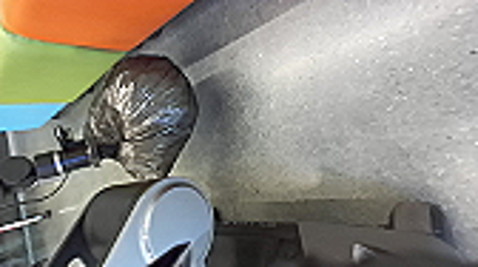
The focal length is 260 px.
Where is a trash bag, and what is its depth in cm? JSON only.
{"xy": [143, 109], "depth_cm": 58.3}
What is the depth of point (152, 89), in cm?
57.9
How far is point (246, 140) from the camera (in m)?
0.73
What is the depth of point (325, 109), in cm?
58.8
